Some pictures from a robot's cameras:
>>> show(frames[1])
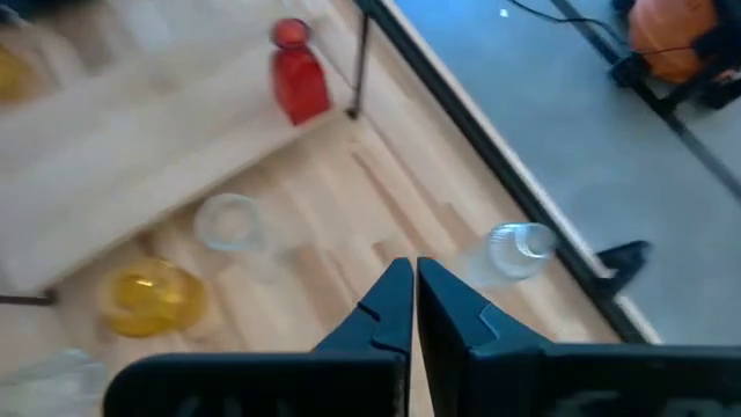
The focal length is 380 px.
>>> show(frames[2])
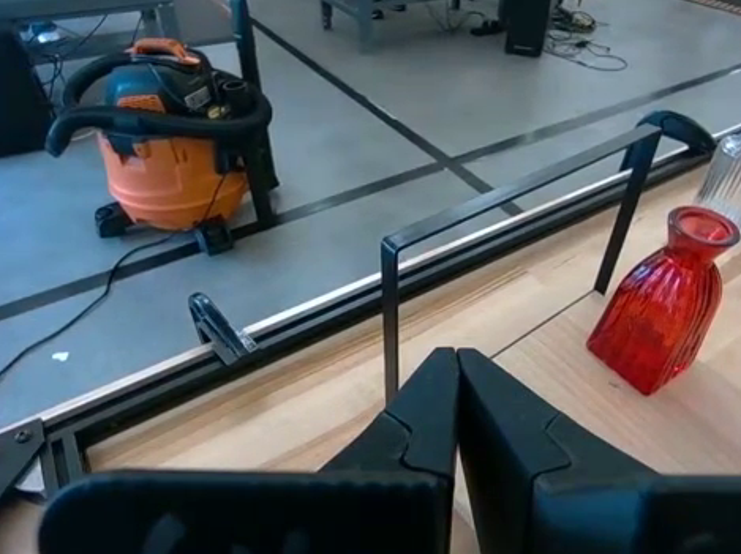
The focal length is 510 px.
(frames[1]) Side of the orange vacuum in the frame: right.
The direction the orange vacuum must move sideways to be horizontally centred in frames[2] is right.
